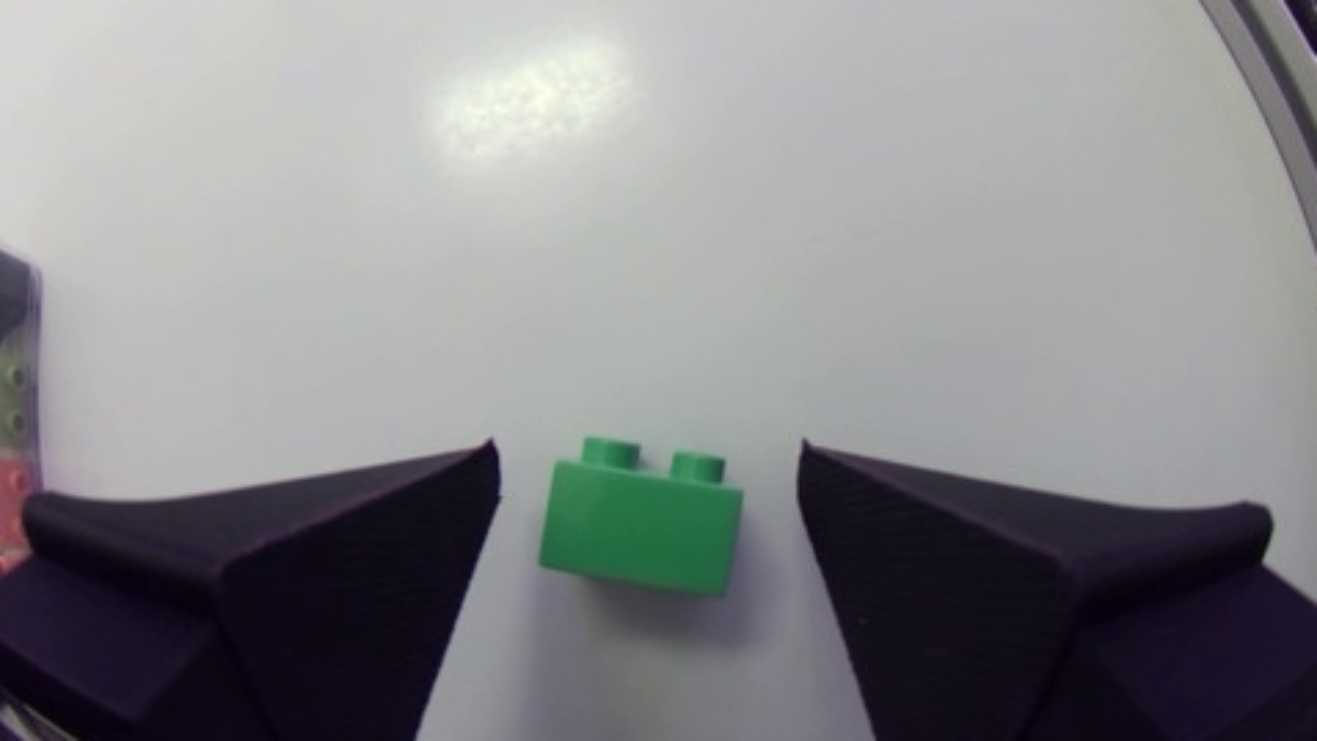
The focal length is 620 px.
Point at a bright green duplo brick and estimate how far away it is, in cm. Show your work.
Pixel: (637, 527)
Edge pixels: (548, 499), (736, 530)
Apparent size = sqrt((736 - 548)**2 + (530 - 499)**2) = 191 px
True size ~ 3.2 cm
Depth = focal length * true size / apparent size = 620 * 3.2 / 191 = 10.4 cm
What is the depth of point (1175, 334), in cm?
12.9
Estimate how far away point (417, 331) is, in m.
0.139
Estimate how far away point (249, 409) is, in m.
0.136
